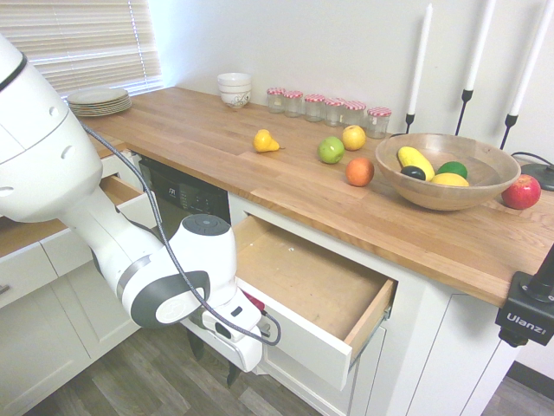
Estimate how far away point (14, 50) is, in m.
0.267
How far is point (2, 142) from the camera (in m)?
0.256
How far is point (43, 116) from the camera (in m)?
0.275
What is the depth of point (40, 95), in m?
0.275
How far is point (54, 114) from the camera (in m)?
0.285
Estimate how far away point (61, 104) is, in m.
0.299
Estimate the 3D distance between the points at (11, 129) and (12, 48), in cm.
6.6
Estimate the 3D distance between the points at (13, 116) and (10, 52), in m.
0.051
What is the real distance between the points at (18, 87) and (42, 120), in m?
0.027
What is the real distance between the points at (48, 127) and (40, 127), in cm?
0.6
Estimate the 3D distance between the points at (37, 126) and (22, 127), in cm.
1.1
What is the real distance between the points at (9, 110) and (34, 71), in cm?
4.7
